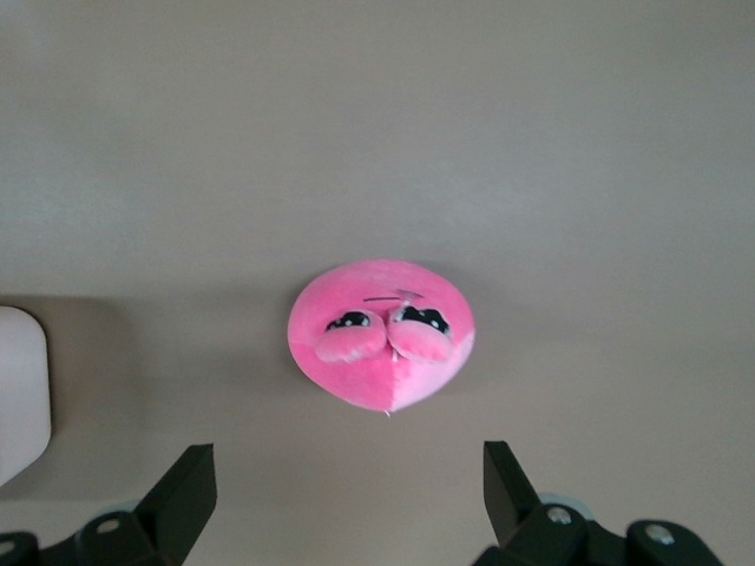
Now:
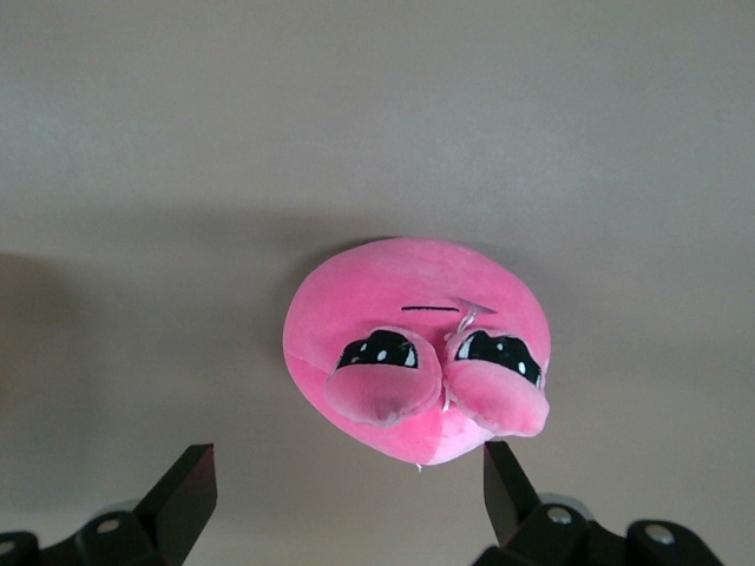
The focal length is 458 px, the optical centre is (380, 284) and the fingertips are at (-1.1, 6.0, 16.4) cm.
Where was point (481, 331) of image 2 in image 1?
[411, 307]
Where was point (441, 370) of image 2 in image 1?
[385, 328]
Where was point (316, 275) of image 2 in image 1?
[307, 288]
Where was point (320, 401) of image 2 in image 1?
[313, 368]
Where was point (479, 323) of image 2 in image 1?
[411, 303]
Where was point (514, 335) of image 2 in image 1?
[433, 308]
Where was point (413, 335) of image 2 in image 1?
[368, 312]
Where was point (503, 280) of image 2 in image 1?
[433, 280]
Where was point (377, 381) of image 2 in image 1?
[345, 335]
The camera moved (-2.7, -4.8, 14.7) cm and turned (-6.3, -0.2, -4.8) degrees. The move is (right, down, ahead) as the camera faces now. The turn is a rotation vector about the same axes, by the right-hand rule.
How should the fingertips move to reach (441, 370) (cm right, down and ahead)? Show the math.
In image 1: (385, 328)
Lens distortion: small
With the camera's turn undone = (385, 328) rotated by (6.3, 0.2, 4.8) degrees = (385, 278)
Shift in y = 278 − 370 = -92 px
Pixels from centre = 278 − 284 = -6 px
Depth = (focal length × move down − pixels from centre × move ahead) ÷ shift = (458 × (-4.8) − (-6) × 14.7) ÷ (-92) = (-2198.4 − (-88.2)) ÷ (-92) = -2110.2 ÷ (-92) = 22.9 cm
Right of the camera = (x − centre x) × depth ÷ focal length = (441 − 380) × 22.9 ÷ 458 = 3.0 cm
Down from the camera = (y − centre y) × depth ÷ focal length = (370 − 284) × 22.9 ÷ 458 = 4.3 cm
From the fingertips = (right, down, depth) − fingertips = (3.0, 4.3, 22.9) − (-1.1, 6.0, 16.4) = (4.1, -1.7, 6.5) cm
Would closing now pinch that exact spot? no
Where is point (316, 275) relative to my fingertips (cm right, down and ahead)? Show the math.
In image 1: (307, 288)
Lens distortion: small
With the camera's turn undone = (307, 288) rotated by (6.3, 0.2, 4.8) degrees = (310, 231)
Shift in y = 231 − 275 = -44 px
Pixels from centre = 231 − 284 = -53 px
Depth = (focal length × move down − pixels from centre × move ahead) ÷ shift = (458 × (-4.8) − (-53) × 14.7) ÷ (-44) = (-2198.4 − (-779.1)) ÷ (-44) = -1419.3 ÷ (-44) = 32.3 cm
Right of the camera = (x − centre x) × depth ÷ focal length = (316 − 380) × 32.3 ÷ 458 = -4.5 cm
Down from the camera = (y − centre y) × depth ÷ focal length = (275 − 284) × 32.3 ÷ 458 = -0.6 cm
From the fingertips = (right, down, depth) − fingertips = (-4.5, -0.6, 32.3) − (-1.1, 6.0, 16.4) = (-3.4, -6.6, 15.9) cm
Would closing now pinch that exact spot? no
